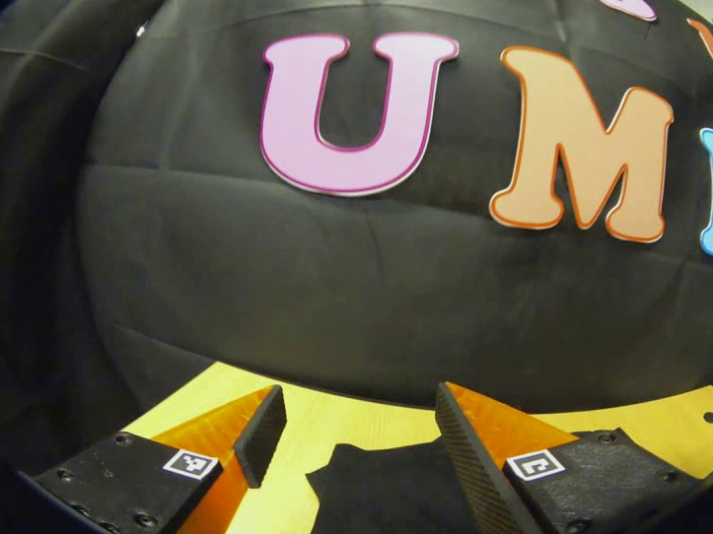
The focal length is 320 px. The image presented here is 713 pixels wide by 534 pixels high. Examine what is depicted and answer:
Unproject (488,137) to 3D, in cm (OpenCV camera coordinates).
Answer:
(17.2, -18.9, 34.6)

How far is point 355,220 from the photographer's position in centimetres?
39.3

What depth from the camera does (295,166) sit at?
39.8 cm

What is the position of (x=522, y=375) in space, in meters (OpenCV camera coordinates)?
(0.248, 0.194, 0.402)

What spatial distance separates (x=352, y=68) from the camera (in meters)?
0.36

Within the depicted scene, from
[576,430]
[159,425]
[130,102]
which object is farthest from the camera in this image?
[130,102]

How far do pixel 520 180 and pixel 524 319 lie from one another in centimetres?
21.5

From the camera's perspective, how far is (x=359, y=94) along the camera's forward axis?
369mm

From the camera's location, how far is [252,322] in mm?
446

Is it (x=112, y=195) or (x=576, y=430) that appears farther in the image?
(x=112, y=195)

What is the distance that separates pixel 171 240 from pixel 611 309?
0.71 metres

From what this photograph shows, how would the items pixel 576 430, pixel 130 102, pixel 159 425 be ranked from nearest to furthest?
pixel 159 425 < pixel 576 430 < pixel 130 102

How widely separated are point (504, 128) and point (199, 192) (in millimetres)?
453

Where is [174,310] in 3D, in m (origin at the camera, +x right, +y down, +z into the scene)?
(-0.309, 0.090, 0.463)

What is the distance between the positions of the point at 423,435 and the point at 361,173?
1.310 feet

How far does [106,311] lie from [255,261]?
40.3cm

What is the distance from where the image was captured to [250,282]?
0.43 m

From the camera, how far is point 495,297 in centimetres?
38.4

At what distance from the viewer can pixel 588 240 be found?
1.141ft

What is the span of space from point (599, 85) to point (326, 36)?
1.455 ft

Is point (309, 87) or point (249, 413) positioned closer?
point (249, 413)

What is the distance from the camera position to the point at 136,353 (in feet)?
1.64

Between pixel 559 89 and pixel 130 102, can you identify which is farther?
pixel 130 102
